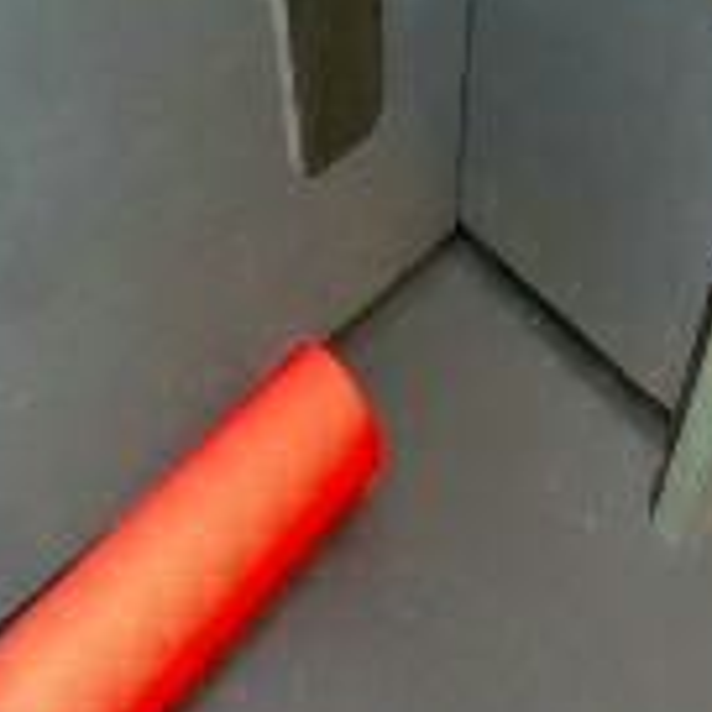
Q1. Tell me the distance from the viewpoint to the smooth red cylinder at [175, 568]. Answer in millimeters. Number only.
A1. 291

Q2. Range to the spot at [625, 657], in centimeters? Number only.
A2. 29.6

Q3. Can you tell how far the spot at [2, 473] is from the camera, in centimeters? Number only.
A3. 32.3

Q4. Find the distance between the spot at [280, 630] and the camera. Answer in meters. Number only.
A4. 0.316

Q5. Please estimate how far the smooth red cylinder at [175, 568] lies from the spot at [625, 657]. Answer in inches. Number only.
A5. 6.6

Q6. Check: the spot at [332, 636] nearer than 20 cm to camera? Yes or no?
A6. no

